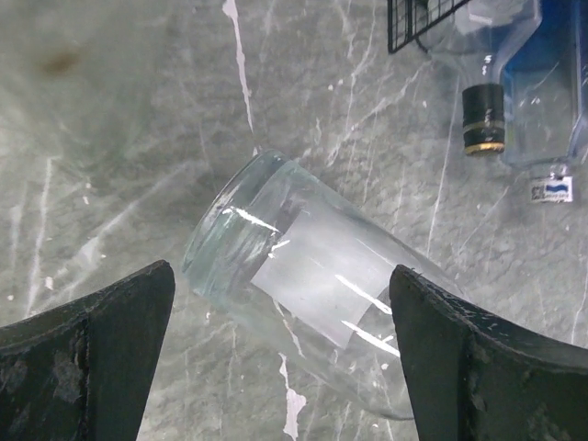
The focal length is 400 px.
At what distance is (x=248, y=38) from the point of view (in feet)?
0.92

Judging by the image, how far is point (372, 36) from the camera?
324 millimetres

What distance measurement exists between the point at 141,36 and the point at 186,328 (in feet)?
0.62

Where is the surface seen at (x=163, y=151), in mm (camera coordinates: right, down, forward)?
(-84, -45, 256)

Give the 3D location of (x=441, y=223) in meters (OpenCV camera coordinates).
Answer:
(0.130, 0.003, 0.348)

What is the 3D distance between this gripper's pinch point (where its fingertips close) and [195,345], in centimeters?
14.2

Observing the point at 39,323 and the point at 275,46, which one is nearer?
the point at 39,323

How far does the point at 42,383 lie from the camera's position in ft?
0.23

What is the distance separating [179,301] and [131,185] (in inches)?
3.16

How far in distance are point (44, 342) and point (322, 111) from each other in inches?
10.36

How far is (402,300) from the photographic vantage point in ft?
0.43

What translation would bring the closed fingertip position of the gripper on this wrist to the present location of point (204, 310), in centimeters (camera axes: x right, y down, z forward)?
(-5.4, 4.1, 11.5)

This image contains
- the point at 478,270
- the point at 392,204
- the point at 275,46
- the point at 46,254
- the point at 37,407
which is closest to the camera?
the point at 37,407

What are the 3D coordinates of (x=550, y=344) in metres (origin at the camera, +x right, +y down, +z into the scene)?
(0.052, 0.025, 0.079)

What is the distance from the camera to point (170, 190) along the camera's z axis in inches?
10.13

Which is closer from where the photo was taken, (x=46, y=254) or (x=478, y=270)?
(x=46, y=254)

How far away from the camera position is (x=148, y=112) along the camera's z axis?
9.97 inches

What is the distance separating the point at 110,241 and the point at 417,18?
0.949 ft

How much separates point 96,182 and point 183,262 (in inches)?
2.83

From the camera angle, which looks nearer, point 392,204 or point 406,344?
point 406,344

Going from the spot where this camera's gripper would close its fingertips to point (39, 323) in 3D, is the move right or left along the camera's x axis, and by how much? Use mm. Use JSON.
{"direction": "left", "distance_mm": 50}

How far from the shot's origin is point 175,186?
0.26 m

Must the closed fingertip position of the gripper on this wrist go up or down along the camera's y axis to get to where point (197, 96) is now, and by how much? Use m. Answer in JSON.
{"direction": "up", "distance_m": 0.101}

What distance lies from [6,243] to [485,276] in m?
0.37

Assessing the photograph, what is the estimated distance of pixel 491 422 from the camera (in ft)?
0.24

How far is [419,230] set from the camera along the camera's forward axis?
1.110 feet

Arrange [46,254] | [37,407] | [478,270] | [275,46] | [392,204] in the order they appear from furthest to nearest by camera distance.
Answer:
[478,270] > [392,204] > [275,46] > [46,254] > [37,407]
